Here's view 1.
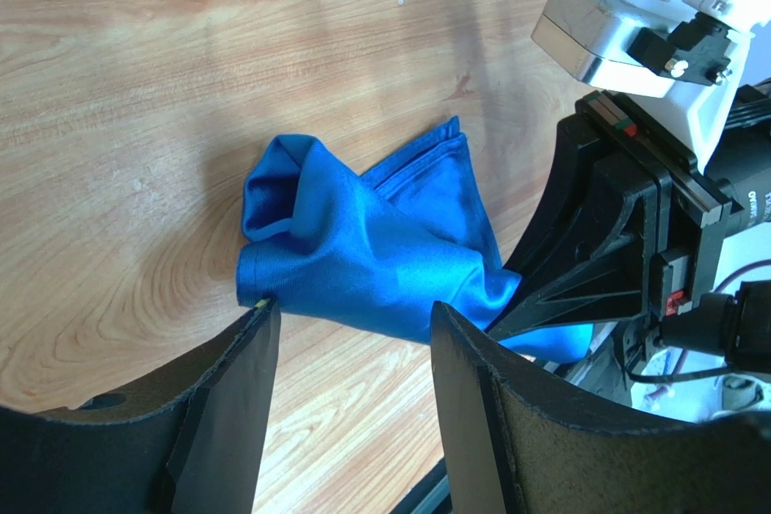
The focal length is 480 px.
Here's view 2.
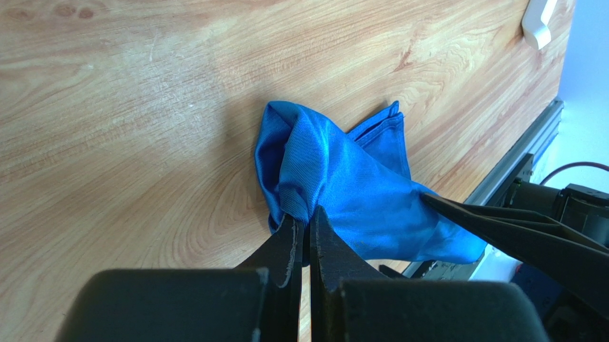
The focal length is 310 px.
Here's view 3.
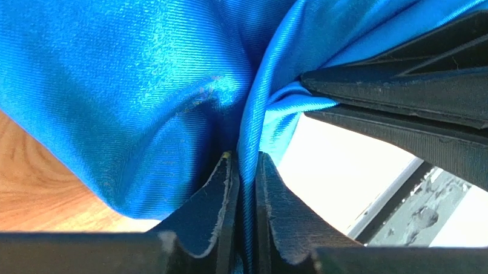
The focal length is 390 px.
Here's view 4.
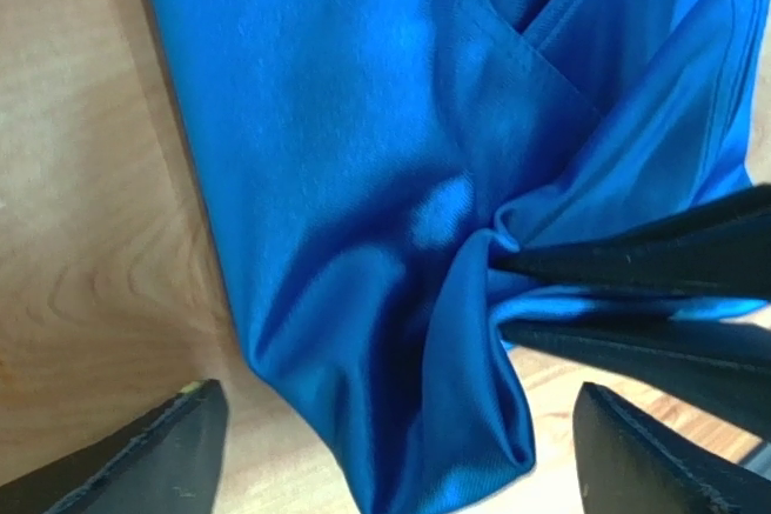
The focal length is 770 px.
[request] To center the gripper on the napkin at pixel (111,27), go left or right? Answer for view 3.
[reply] Left
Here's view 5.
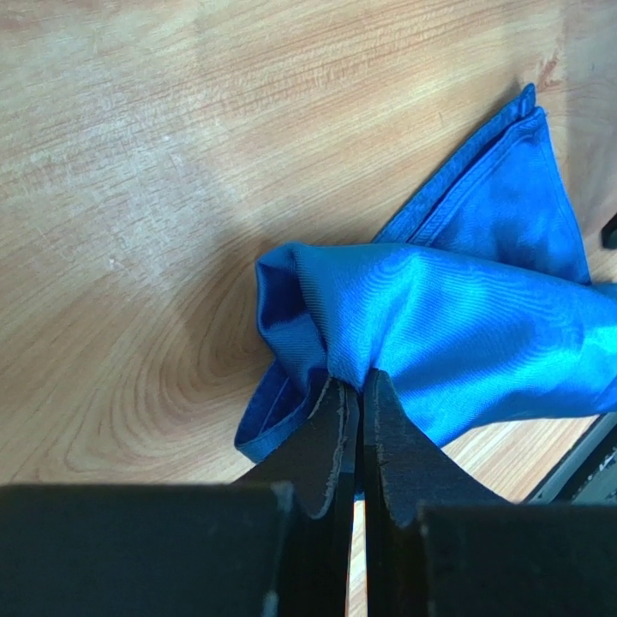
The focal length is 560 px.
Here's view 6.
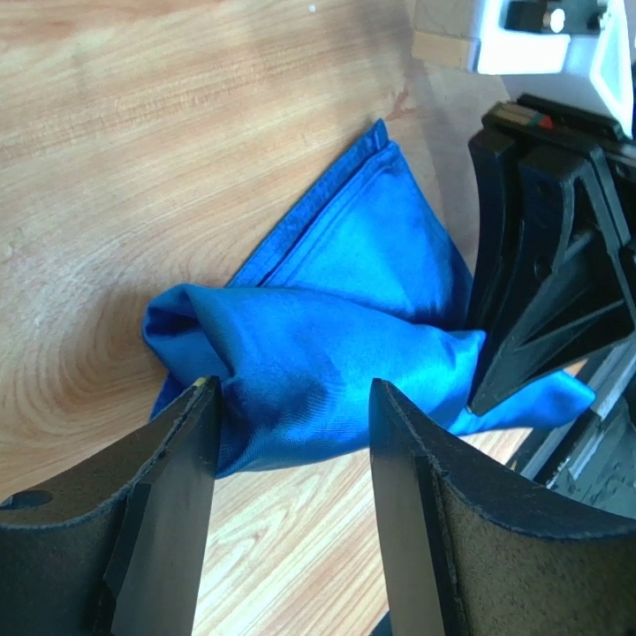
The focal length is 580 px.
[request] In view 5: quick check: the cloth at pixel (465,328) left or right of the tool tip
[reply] Right
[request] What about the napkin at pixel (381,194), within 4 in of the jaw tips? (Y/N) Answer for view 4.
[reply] Y
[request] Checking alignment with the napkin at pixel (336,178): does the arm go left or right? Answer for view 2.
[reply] Right
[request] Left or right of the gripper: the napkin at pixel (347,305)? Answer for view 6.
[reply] Right
